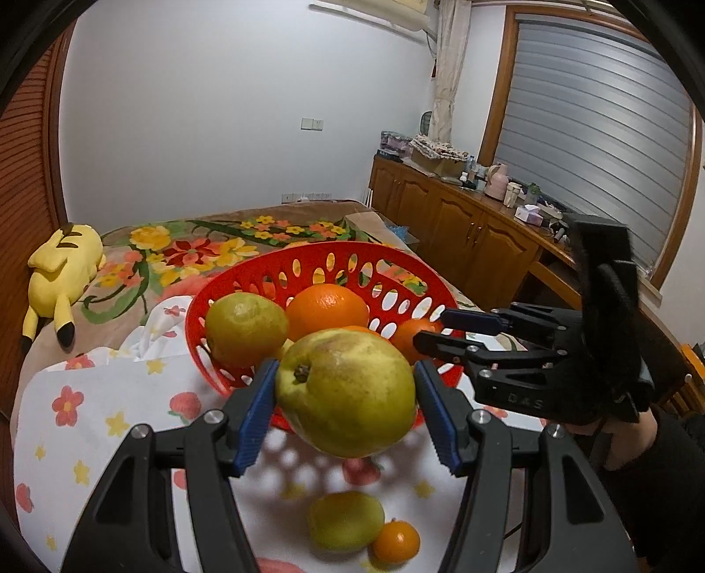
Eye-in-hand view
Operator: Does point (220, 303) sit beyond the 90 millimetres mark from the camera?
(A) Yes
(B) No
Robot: A
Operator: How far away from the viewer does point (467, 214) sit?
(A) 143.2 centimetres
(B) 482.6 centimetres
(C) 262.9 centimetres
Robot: A
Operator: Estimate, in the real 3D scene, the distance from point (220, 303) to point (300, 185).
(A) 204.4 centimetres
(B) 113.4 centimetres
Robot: A
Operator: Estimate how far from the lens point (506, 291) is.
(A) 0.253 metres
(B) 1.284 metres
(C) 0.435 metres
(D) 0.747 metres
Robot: B
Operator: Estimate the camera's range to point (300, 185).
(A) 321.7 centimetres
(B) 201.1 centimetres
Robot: B
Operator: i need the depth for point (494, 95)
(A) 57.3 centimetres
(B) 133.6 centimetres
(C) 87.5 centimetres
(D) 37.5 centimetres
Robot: B
